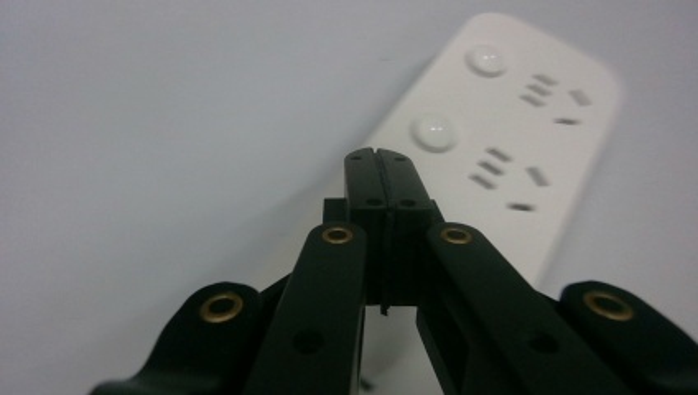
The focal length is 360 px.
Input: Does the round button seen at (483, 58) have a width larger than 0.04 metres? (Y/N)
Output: N
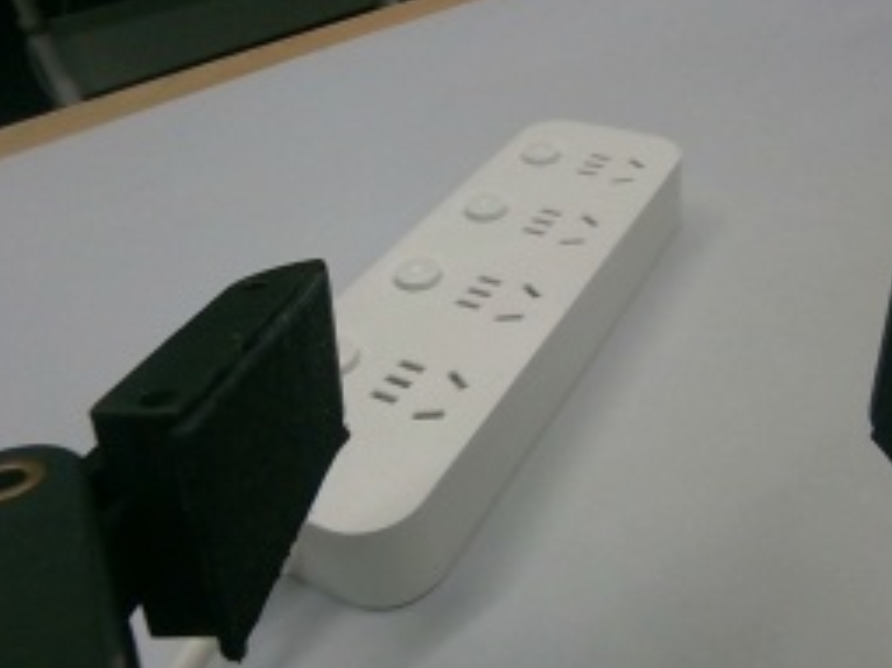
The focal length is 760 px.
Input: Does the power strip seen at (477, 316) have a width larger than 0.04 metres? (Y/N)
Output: Y
